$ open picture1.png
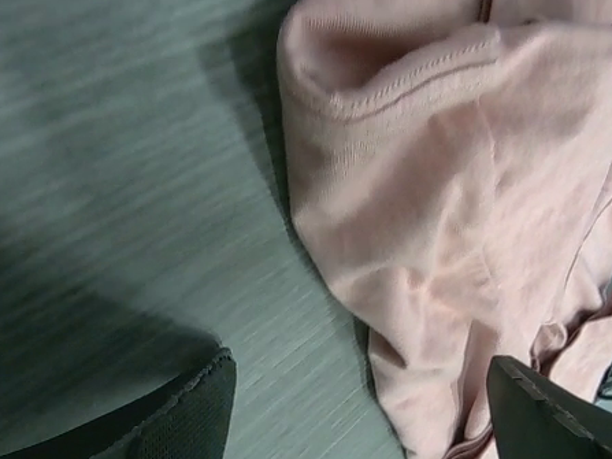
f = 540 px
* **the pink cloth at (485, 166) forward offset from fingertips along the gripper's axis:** 43 millimeters
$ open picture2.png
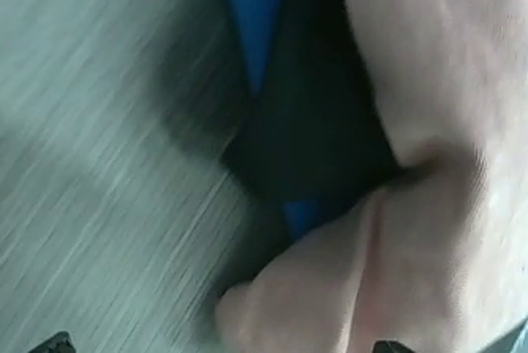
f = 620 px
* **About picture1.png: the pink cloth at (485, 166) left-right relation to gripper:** Right
